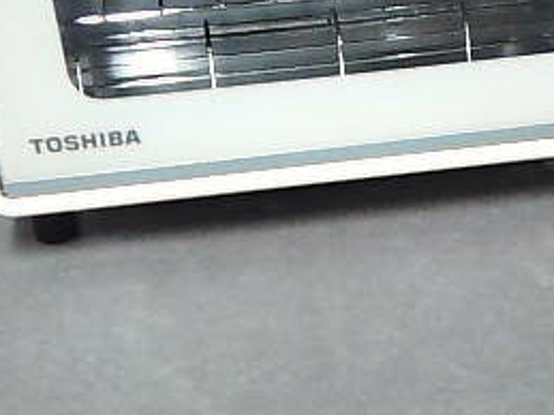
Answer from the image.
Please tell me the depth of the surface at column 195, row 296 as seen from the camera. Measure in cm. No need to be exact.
38 centimeters
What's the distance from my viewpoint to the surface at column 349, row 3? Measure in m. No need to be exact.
0.37 meters
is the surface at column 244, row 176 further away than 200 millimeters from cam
yes
